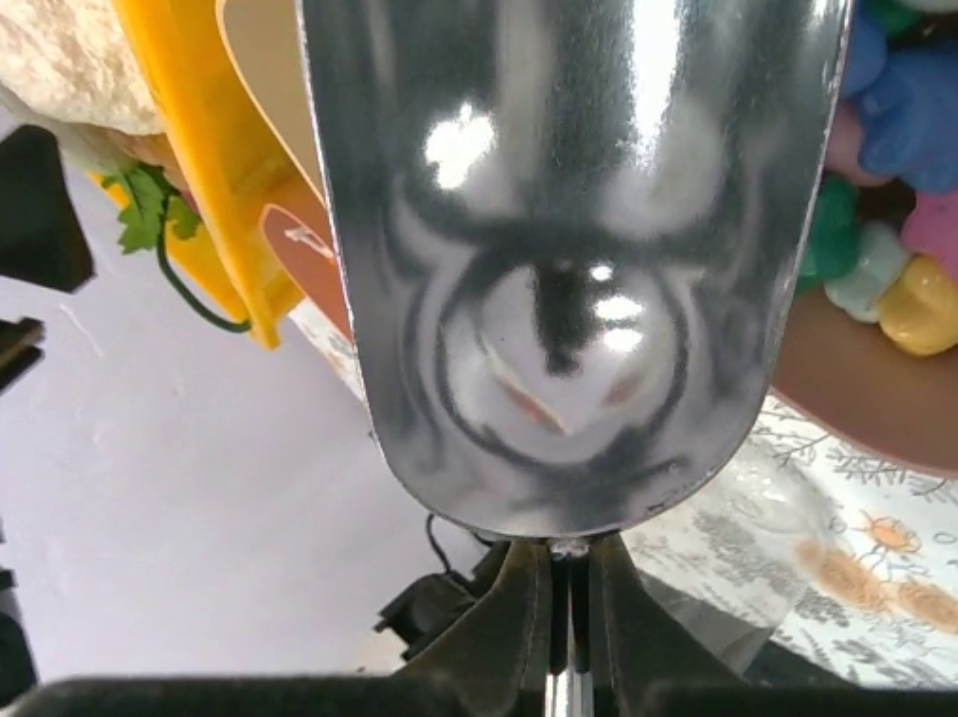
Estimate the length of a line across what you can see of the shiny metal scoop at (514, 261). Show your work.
Actual span ≈ 5.5 cm
Edges: (341, 261), (798, 261)
Span in the image = 798 - 341 = 457 px
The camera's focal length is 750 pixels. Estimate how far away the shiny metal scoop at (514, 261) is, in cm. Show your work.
Depth = focal length · actual span / span in the image = 750 · 5.5 / 457 = 9.0 cm
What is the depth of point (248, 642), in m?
0.83
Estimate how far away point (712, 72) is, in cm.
7.7
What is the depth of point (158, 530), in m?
0.74
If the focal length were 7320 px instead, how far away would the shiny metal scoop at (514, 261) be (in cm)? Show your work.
Depth = focal length · actual span / span in the image = 7320 · 5.5 / 457 = 88.1 cm
